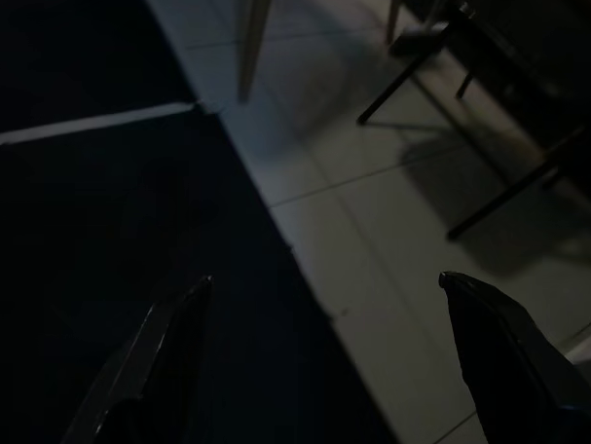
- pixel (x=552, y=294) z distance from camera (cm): 91.6
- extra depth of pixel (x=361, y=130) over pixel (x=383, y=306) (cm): 24.2
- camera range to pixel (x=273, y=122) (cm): 99.1
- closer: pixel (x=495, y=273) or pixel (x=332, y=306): pixel (x=332, y=306)
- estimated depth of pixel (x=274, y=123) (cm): 99.0
